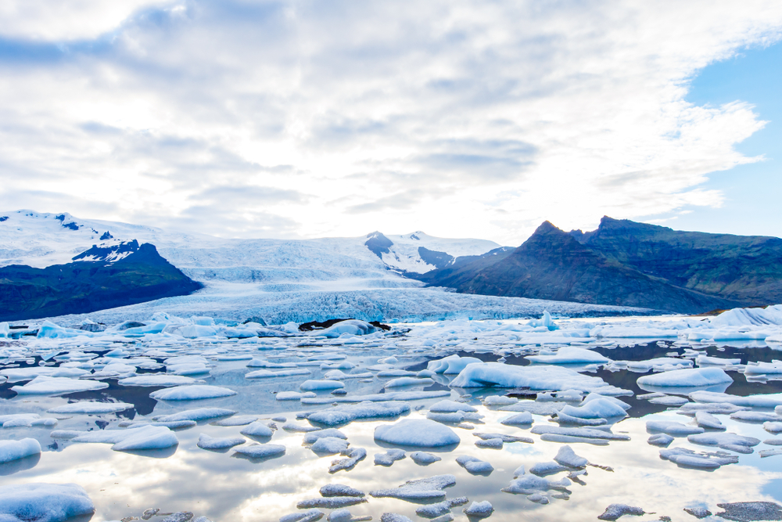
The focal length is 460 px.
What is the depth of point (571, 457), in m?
3.36
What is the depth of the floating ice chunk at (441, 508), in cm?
256.2
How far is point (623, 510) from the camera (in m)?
2.50
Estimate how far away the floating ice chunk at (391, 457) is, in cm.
352.9
